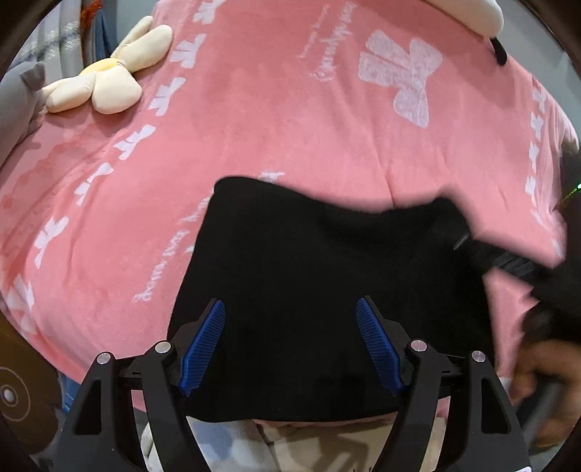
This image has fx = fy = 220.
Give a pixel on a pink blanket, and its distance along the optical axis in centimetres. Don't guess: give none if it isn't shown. (254, 127), 39.9 cm
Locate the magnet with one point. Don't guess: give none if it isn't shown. none
